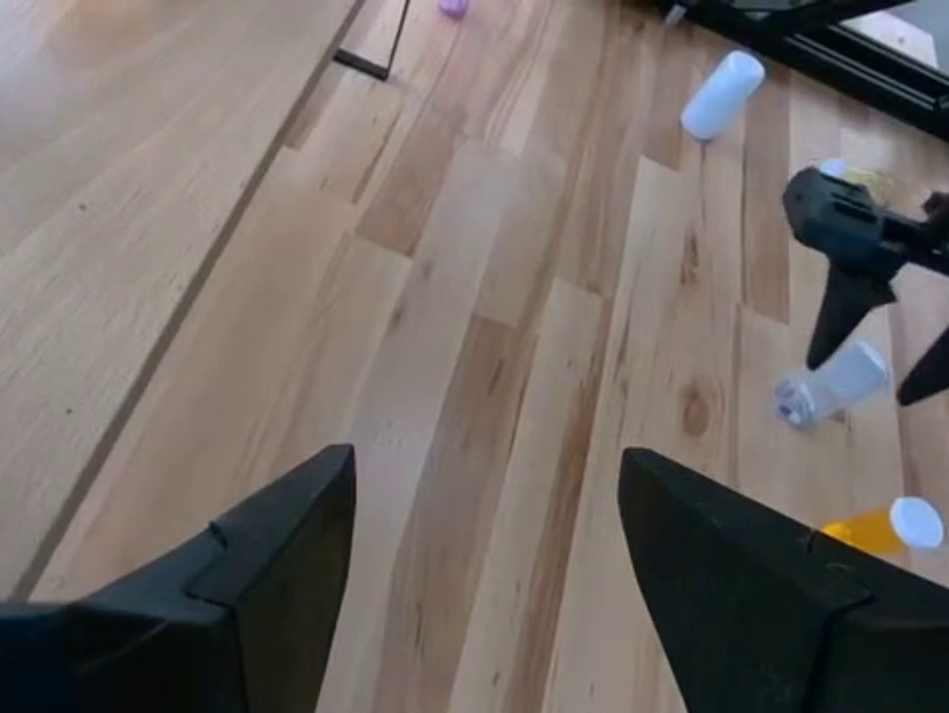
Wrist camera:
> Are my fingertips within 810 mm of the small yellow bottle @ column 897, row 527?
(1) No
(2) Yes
(2)
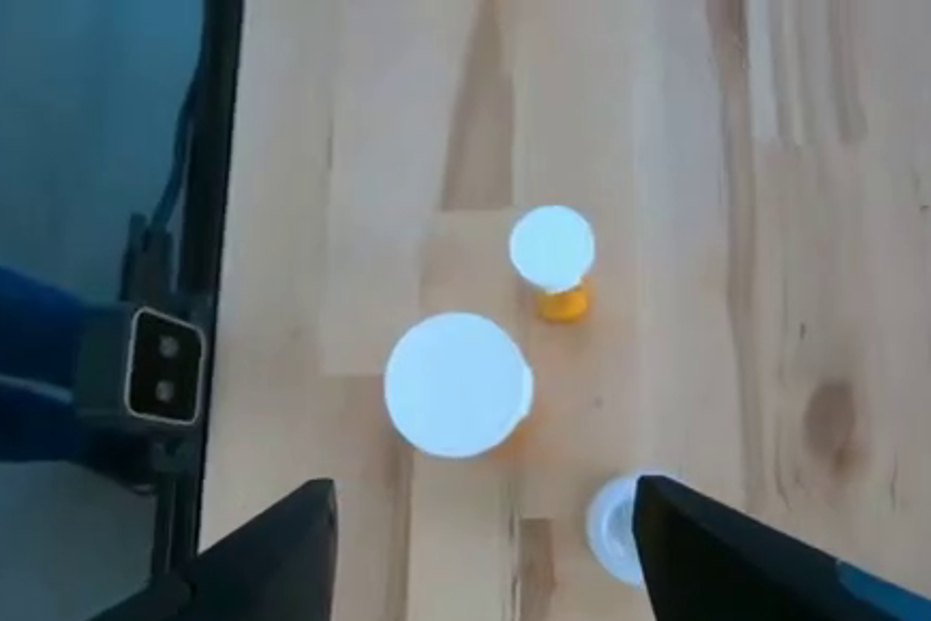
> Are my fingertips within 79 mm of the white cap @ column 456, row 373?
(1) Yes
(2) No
(2)
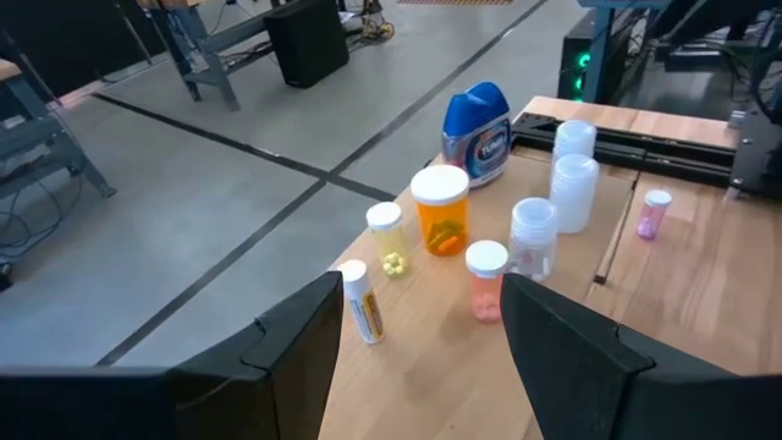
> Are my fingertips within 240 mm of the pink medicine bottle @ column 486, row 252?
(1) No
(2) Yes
(2)
